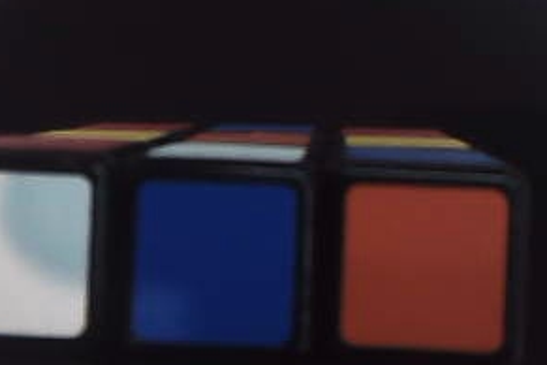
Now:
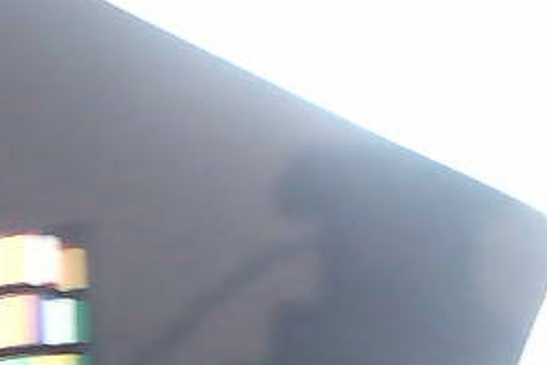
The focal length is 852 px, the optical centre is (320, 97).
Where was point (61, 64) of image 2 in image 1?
[427, 3]
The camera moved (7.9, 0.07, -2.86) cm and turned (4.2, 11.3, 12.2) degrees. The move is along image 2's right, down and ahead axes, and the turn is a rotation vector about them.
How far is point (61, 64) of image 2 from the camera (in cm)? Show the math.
Same point in image 1: (427, 3)
Lens distortion: small
Without the rotation = (427, 3) rotated by (-4.2, -11.3, -12.2) degrees = (244, 63)
Parallax in x = 244 − 61 = 183 px
Pixels from centre = 244 − 320 = -76 px
Depth = (focal length × move right − pixels from centre × move ahead) / parallax = (852 × 7.9 − (-76) × (-2.86)) / 183 = (6730.8 − 217.36) / 183 = 6513.44 / 183 = 35.6 cm
